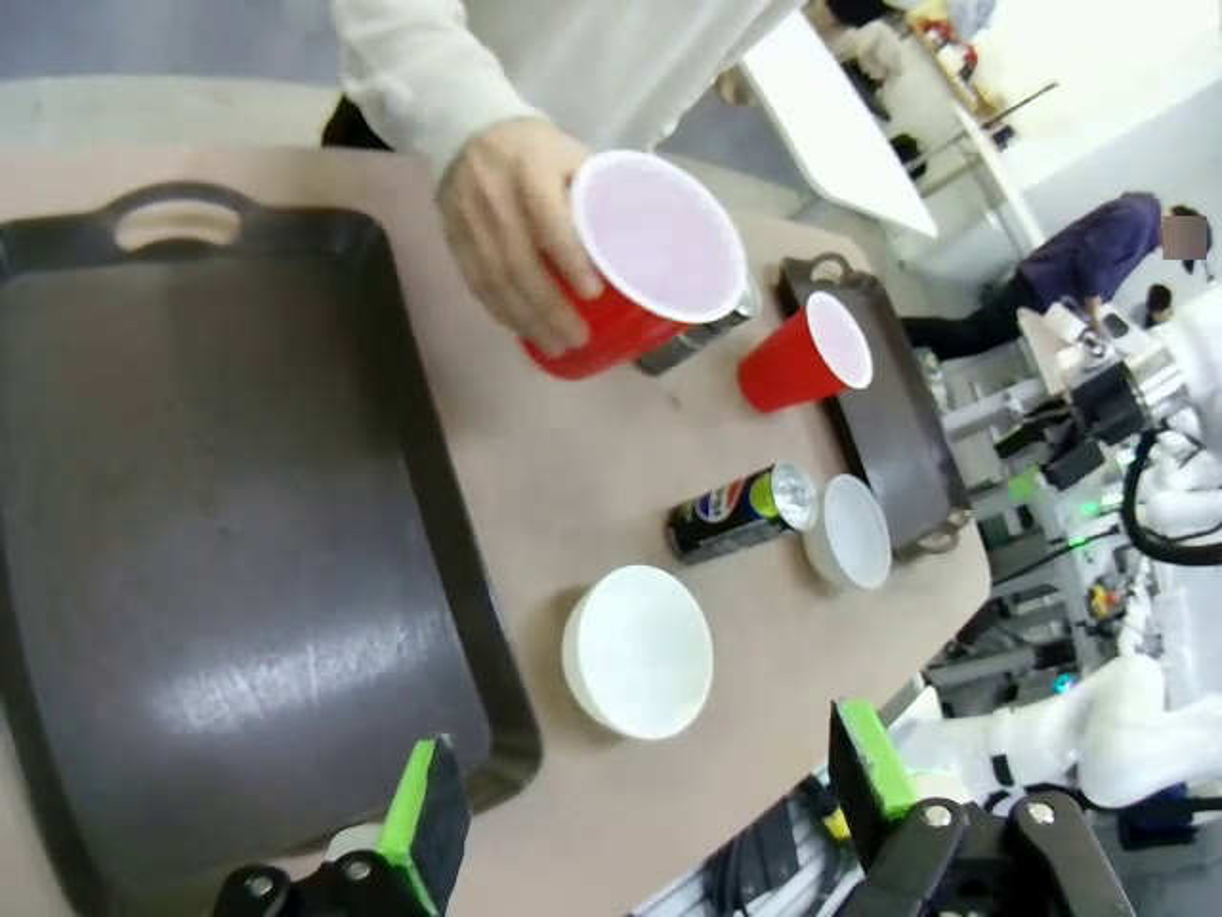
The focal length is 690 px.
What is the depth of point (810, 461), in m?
0.712
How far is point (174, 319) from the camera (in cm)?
34.7
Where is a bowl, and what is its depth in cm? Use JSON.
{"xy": [638, 640], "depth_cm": 43.6}
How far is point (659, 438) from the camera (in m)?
0.576
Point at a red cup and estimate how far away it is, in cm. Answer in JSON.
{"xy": [816, 358], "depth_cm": 59.1}
